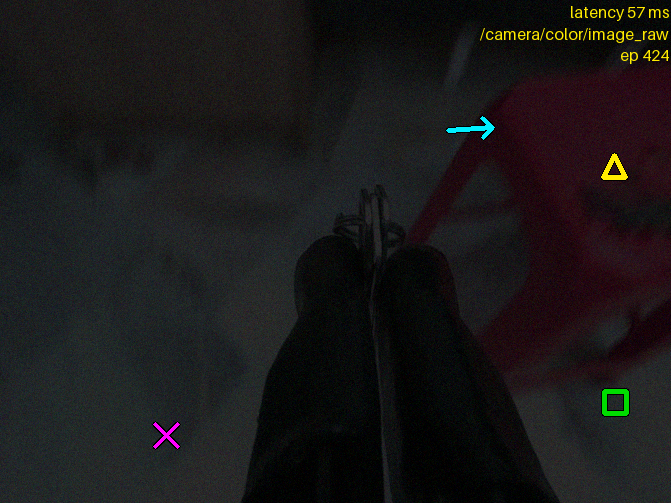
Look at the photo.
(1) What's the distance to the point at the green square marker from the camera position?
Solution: ~74.3 centimetres
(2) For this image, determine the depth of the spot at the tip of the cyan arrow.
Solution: ~47.8 centimetres
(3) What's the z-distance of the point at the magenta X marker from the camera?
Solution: ~70.8 centimetres
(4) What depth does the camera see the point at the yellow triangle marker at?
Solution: ~42.2 centimetres
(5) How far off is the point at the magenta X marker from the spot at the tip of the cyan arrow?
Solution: ~69.0 centimetres
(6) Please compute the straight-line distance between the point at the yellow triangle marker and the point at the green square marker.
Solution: ~52.1 centimetres
